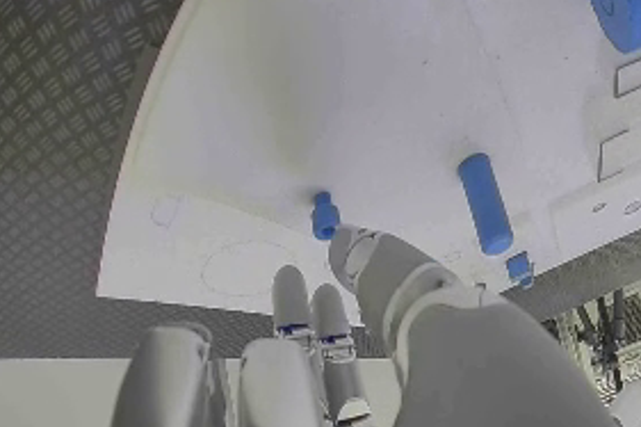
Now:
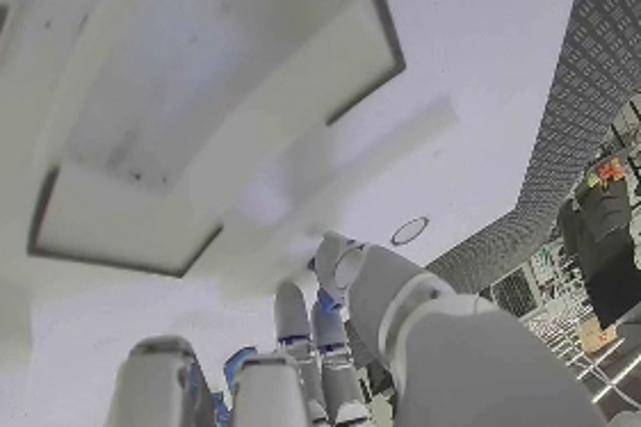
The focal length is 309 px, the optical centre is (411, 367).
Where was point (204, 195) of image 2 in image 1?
[628, 150]
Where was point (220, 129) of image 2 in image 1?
out of view
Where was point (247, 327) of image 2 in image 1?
[541, 232]
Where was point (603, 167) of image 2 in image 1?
out of view
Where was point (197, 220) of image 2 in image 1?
[619, 157]
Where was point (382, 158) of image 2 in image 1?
out of view
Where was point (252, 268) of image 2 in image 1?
[580, 192]
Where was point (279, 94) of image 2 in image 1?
out of view
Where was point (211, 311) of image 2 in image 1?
[546, 209]
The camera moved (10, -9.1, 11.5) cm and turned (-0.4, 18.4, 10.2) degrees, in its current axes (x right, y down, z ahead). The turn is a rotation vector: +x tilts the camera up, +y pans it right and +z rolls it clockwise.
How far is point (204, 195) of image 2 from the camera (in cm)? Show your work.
In image 1: (628, 150)
Lens distortion: too large to triangulate
Depth ≈ 5.2 cm
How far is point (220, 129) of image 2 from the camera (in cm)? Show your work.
In image 1: out of view, so can't triangulate
Depth ≈ 4.2 cm
